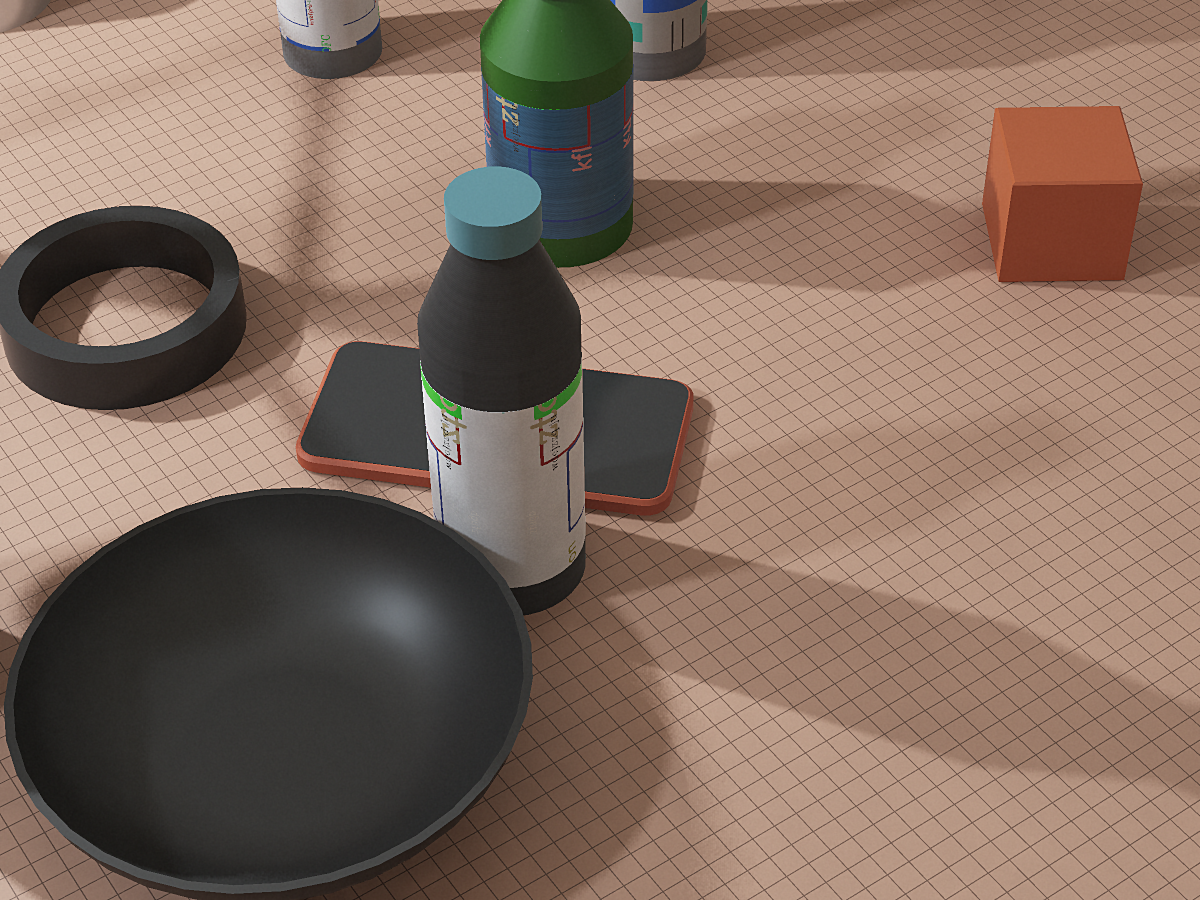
The actual distance between the block seen at <1061, 193> and the bottle seen at <505, 389> is close to 0.282 metres.
From the viewpoint of this photo, the roll of tape seen at <129, 363> is 0.861 metres away.
The bottle seen at <505, 389> is approximately 0.052 metres in width.
Along the camera's viewing axis, the bottle seen at <505, 389> is 0.723 metres out.
